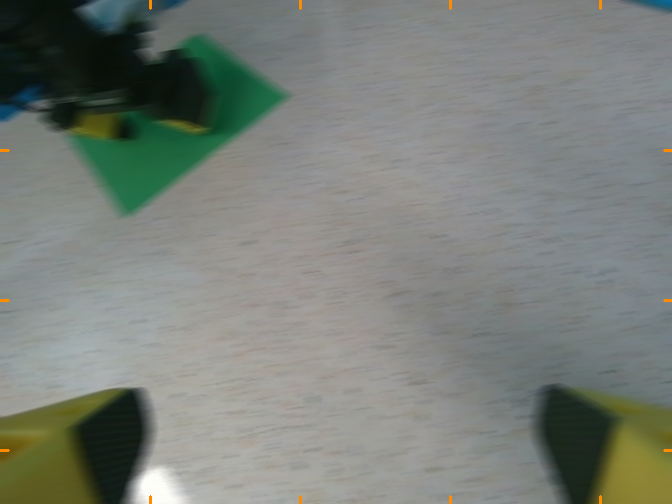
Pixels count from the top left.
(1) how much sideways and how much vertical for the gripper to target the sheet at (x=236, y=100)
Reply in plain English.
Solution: Just 0.108 m left and 0.029 m up.
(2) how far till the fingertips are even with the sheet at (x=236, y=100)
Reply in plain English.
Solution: Close to 0.384 m.
